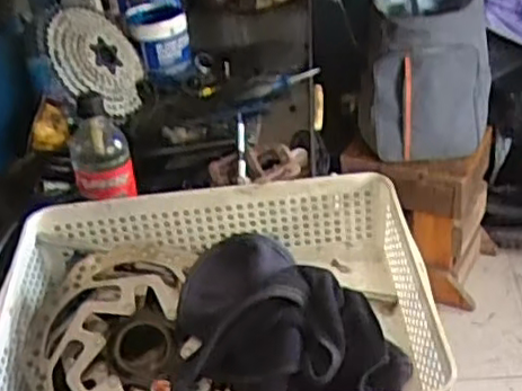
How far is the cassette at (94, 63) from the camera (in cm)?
116.7
